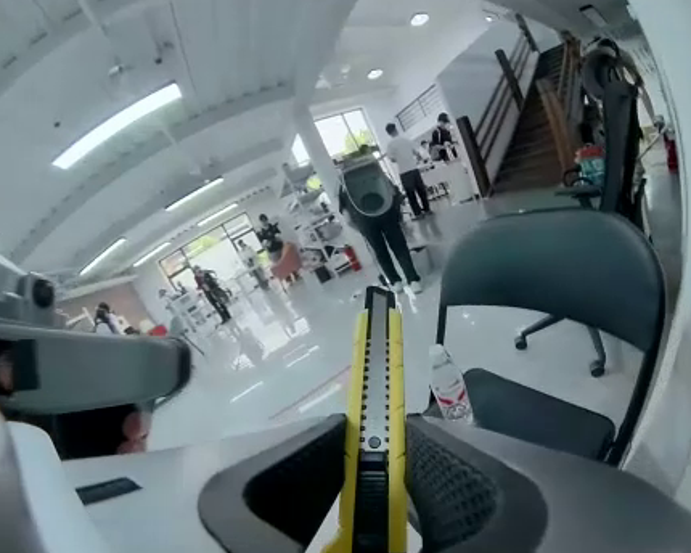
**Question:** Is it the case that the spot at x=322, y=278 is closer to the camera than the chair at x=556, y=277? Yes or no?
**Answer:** no

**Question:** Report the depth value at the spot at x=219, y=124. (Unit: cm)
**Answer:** 271.4 cm

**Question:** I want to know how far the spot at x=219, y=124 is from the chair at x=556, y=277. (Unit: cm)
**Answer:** 367.2 cm

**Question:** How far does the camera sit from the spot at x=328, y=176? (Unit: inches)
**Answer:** 137.5 in

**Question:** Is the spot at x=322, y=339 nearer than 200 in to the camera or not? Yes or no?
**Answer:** yes

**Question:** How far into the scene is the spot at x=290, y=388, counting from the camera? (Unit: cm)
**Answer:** 183.9 cm

